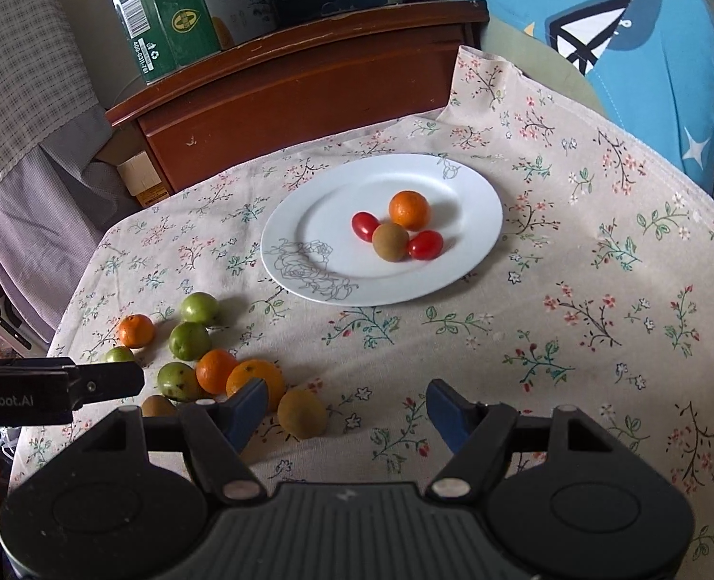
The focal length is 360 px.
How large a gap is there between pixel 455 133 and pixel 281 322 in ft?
1.00

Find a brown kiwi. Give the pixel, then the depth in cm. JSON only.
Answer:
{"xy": [390, 242], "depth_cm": 25.4}

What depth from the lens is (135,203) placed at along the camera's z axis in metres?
0.59

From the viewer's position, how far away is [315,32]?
320 mm

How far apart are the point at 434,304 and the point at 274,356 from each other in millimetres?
113

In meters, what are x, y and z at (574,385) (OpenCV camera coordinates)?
(0.124, 0.053, 0.170)

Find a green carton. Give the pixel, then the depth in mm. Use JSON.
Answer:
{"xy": [169, 23], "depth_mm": 281}

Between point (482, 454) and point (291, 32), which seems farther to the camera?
point (291, 32)

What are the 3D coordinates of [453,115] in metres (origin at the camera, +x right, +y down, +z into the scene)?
(0.125, -0.225, 0.410)

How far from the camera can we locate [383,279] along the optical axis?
249 millimetres

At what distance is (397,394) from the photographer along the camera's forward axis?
196mm

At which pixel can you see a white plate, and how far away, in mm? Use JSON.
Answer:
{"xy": [470, 190], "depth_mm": 295}

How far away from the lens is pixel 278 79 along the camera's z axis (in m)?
0.37

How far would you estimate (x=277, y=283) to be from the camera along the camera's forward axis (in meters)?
0.28

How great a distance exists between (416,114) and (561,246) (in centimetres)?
28.0

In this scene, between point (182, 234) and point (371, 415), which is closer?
point (371, 415)

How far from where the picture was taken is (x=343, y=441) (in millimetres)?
182

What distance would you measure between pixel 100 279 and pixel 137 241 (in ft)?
0.24

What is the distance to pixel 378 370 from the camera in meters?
0.21

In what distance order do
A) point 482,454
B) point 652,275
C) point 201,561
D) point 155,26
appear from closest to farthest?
point 201,561 < point 482,454 < point 652,275 < point 155,26
